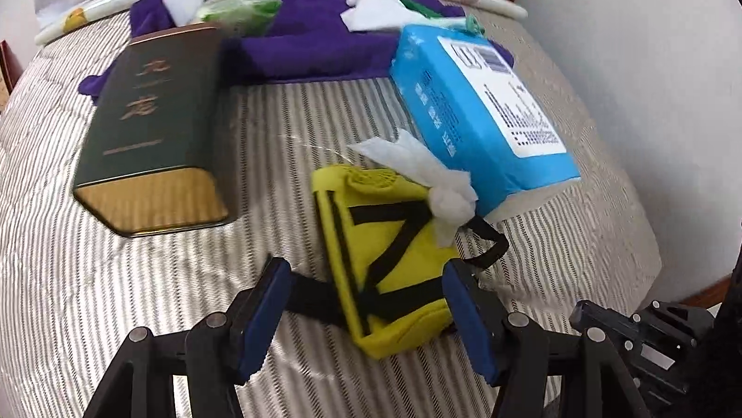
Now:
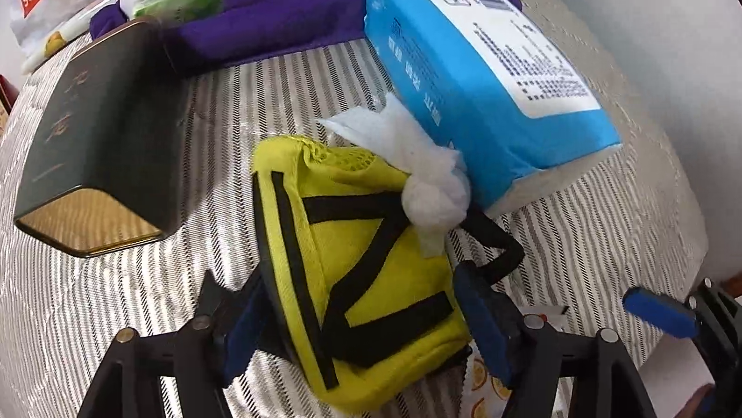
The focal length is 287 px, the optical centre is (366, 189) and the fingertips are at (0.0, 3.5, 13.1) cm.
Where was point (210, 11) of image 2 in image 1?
[262, 29]
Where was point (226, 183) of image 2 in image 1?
[284, 183]
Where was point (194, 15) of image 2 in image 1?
[250, 30]
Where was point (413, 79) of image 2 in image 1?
[435, 120]
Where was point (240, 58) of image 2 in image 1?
[286, 78]
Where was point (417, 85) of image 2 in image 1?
[438, 125]
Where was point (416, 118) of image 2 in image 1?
[432, 150]
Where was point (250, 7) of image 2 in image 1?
[302, 36]
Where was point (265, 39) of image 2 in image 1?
[313, 66]
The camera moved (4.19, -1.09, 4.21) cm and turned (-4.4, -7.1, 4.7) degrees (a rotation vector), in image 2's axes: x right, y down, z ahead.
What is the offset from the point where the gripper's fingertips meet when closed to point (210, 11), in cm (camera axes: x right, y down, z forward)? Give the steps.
Match in image 1: (262, 29)
Lens distortion: too large to triangulate
Depth ≈ 16.0 cm
Right of the camera ≈ -11.7 cm
Down from the camera ≈ -13.2 cm
Offset = (right, down, depth) - fingertips = (-11.7, -13.2, 16.0) - (0.0, 3.5, 13.1) = (-11.7, -16.7, 2.9) cm
Between the fingers? no
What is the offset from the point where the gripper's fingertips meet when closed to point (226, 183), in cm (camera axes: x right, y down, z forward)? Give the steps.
Match in image 1: (284, 183)
Lens distortion: too large to triangulate
Depth ≈ 13.6 cm
Right of the camera ≈ -7.3 cm
Down from the camera ≈ -0.3 cm
Offset = (right, down, depth) - fingertips = (-7.3, -0.3, 13.6) - (0.0, 3.5, 13.1) = (-7.3, -3.8, 0.5) cm
Between the fingers? no
